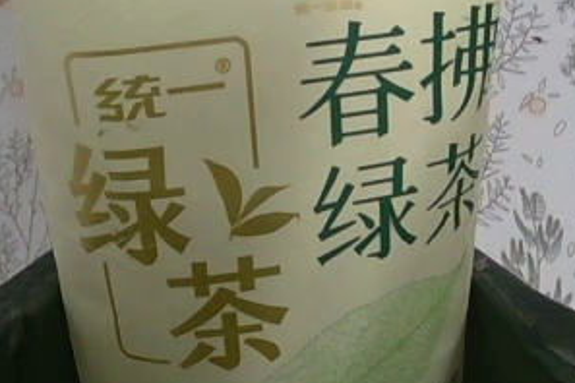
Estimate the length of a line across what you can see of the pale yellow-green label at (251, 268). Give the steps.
Actual span ≈ 5.5 cm
Opposite edges: (61, 275), (469, 261)
Span in pixels = √((469 - 61)² + (275 - 261)²) = 408 px
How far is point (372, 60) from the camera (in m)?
0.085
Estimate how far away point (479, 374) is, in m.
0.110
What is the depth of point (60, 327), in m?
0.111
